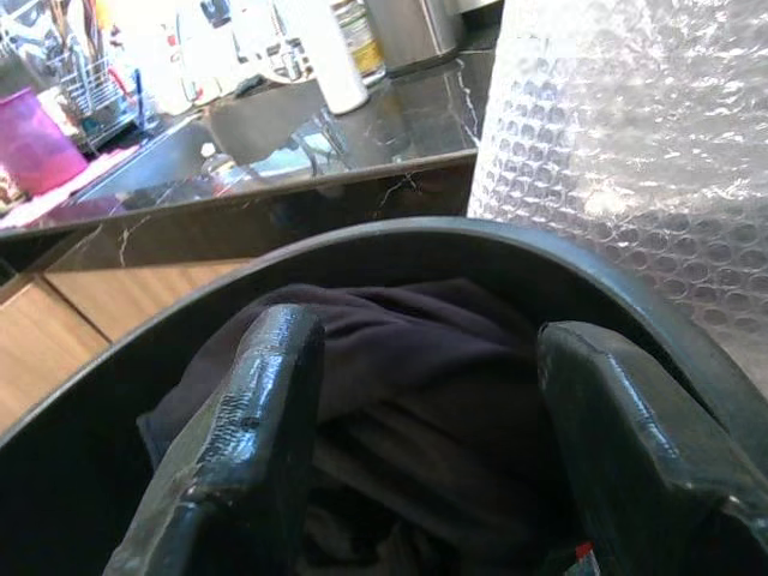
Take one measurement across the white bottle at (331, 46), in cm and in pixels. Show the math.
Physical size ~ 4.9 cm
Edge pixels: (310, 58), (344, 40)
Size in pixels = sqrt((344 - 310)**2 + (58 - 40)**2) = 38 px
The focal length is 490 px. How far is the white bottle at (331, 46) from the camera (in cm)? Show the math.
Distance from the camera = focal length * physical size / size in pixels = 490 * 4.9 / 38 = 63.2 cm
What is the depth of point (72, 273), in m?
0.961
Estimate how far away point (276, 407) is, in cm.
6.7
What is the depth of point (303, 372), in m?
0.080
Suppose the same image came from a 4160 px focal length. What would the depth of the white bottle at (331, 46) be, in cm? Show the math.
Distance from the camera = focal length * physical size / size in pixels = 4160 * 4.9 / 38 = 536.4 cm
